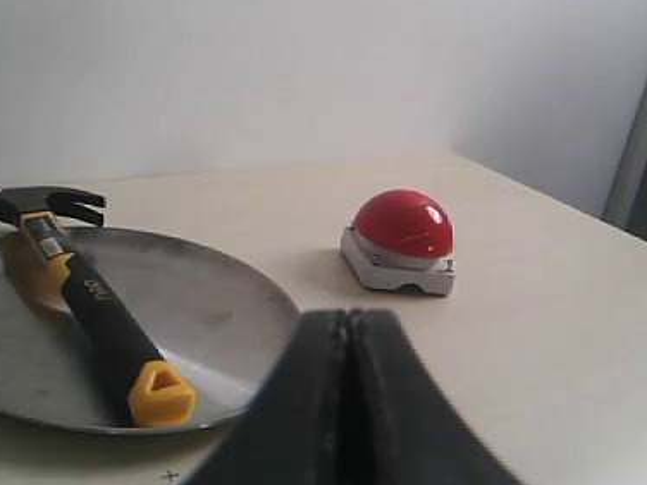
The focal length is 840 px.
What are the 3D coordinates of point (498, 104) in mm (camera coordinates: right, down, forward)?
(257, -203, 1226)

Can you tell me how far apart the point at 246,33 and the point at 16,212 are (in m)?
0.363

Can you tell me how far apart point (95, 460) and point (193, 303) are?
0.185m

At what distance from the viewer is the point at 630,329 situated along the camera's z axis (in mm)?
780

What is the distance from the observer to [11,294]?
595 mm

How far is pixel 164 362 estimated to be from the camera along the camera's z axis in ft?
1.633

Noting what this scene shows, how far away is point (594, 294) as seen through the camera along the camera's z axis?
835mm

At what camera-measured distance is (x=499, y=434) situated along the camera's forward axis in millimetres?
575

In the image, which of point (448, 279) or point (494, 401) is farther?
point (448, 279)

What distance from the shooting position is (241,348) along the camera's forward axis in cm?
59.9

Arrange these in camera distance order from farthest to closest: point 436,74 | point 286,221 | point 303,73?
point 436,74, point 303,73, point 286,221

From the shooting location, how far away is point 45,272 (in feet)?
1.930

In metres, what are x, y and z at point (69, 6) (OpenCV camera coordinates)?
(-0.222, -0.206, 0.729)

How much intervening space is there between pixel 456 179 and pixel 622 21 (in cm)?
49.2

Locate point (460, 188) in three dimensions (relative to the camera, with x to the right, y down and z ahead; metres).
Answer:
(0.174, -0.068, 1.068)

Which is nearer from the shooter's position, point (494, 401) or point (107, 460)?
point (107, 460)

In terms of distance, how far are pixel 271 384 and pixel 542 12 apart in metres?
1.198

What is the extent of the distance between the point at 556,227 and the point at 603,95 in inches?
20.59

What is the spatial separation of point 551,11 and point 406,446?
48.08 inches

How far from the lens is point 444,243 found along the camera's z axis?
0.724 m

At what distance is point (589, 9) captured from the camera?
4.160 ft

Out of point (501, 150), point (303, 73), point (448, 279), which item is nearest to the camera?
point (448, 279)

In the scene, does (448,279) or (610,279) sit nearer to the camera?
(448,279)
